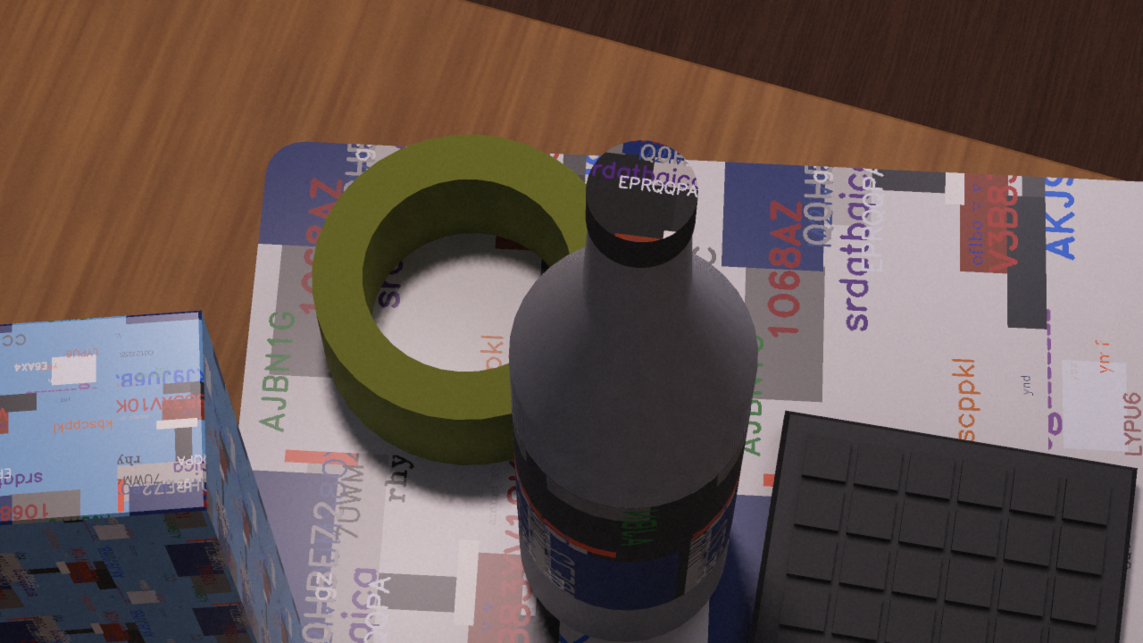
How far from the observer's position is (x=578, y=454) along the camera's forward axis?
836 mm

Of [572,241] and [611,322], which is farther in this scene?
[572,241]

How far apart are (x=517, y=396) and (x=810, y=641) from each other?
19.8 centimetres

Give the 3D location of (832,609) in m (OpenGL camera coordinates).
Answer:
(0.093, -0.103, -0.997)

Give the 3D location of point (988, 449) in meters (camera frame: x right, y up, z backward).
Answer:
(0.152, -0.047, -1.021)

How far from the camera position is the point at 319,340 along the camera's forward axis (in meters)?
1.052

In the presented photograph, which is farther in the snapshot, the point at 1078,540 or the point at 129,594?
the point at 1078,540

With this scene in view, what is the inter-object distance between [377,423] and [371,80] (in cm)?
15.0

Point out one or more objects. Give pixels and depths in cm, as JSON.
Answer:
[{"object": "bottle", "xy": [630, 408], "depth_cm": 81.7}]

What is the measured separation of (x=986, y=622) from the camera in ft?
3.256

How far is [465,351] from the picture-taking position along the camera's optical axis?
105.1 centimetres

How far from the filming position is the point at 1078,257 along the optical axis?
41.94 inches

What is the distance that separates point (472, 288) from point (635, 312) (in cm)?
28.5

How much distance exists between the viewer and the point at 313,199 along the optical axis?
1075mm

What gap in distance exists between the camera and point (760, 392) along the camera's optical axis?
104.4 cm

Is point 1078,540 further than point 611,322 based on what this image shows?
Yes

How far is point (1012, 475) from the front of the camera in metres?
1.017

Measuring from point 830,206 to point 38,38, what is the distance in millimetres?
319
